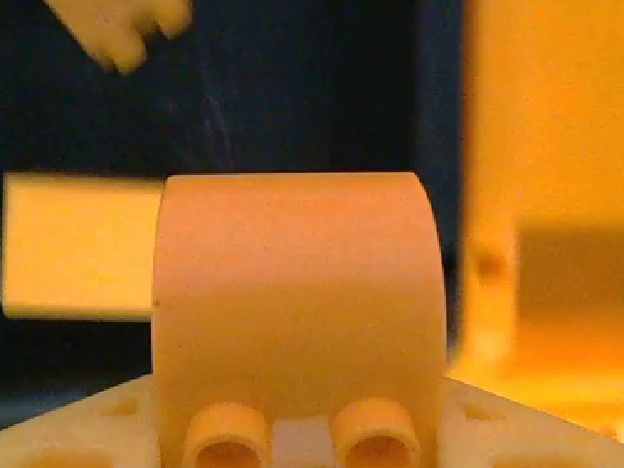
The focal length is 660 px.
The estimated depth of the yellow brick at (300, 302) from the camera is 0.072 m.
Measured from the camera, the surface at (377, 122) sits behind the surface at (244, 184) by 0.072 m.
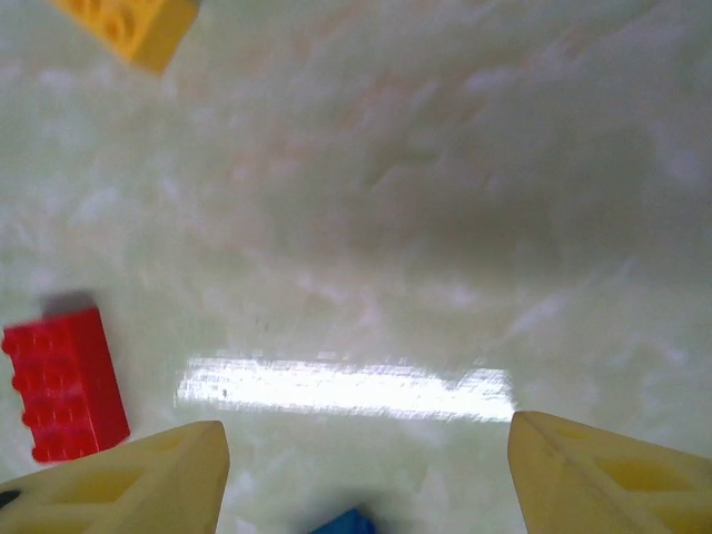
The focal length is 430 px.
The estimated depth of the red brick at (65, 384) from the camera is 0.183 m.
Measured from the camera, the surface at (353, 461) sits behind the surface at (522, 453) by 0.099 m.
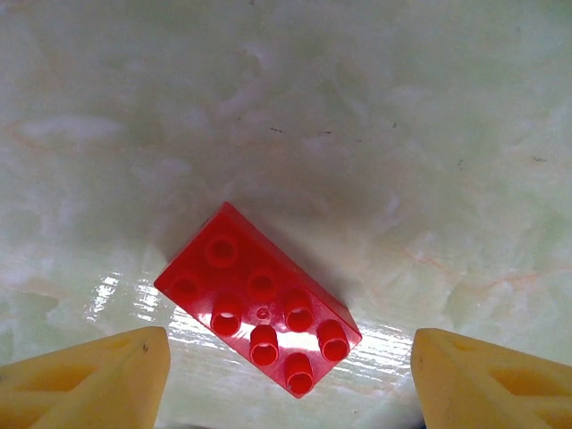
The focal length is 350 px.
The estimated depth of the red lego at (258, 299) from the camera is 0.109 m.
